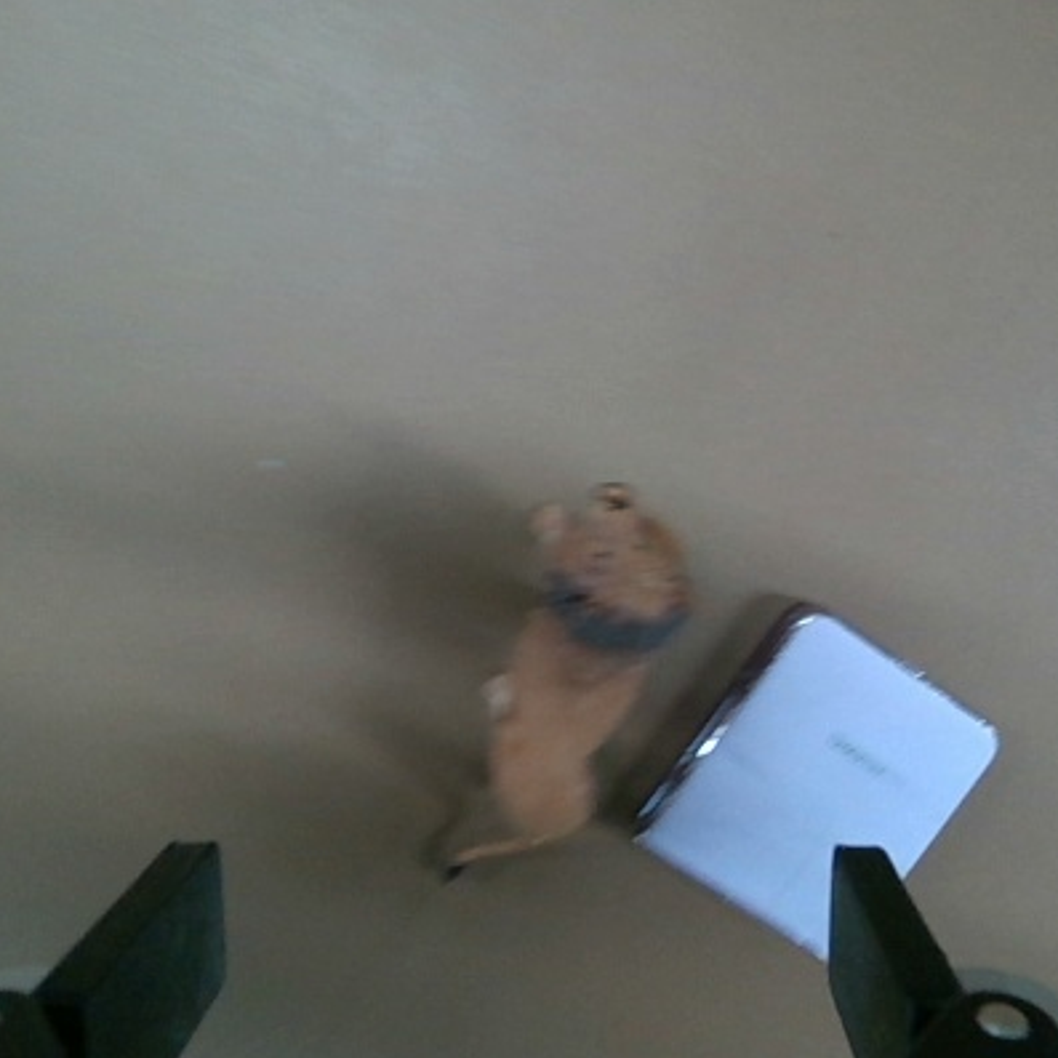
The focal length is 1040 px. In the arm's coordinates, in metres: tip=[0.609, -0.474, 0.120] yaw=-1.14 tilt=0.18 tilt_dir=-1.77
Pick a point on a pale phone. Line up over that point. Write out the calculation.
Pale phone: pixel (822, 766)
Going straight down, the gripper lands at: (489, 611)
Offset right in the image ≈ 0.093 m
Offset up in the image ≈ -0.048 m
Image right, in the arm's axes = (cos(yaw), sin(yaw)) = (cos(-1.14), sin(-1.14)) = (0.418, -0.909)
Image up, in the arm's axes = (-sin(yaw), cos(yaw)) = (0.909, 0.418)
Move = offset right × image right + offset up × image up = 0.093 × (0.418, -0.909) + (-0.048) × (0.909, 0.418) = (-0.005, -0.105) m
Goal = tip + move = (0.609, -0.474) + (-0.005, -0.105) = (0.604, -0.579) m
Distance to move = √((-0.005)² + (-0.105)²) = 0.105 m
Lined up before moving (within 0.02 m)? 0.105 ≥ 0.02, so no
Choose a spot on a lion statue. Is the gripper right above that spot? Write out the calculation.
Lion statue: pixel (587, 667)
Going straight down, the gripper lands at: (489, 611)
Offset right in the image ≈ 0.020 m
Offset up in the image ≈ 0.002 m
Image right, in the arm's axes = (cos(yaw), sin(yaw)) = (cos(-1.14), sin(-1.14)) = (0.418, -0.909)
Image up, in the arm's axes = (-sin(yaw), cos(yaw)) = (0.909, 0.418)
Move = offset right × image right + offset up × image up = 0.020 × (0.418, -0.909) + 0.002 × (0.909, 0.418) = (0.010, -0.017) m
Goal = tip + move = (0.609, -0.474) + (0.010, -0.017) = (0.619, -0.491) m
Distance to move = √(0.010² + (-0.017)²) = 0.01972 m
Lined up (within 0.02 m)? 0.01972 < 0.02, so yes
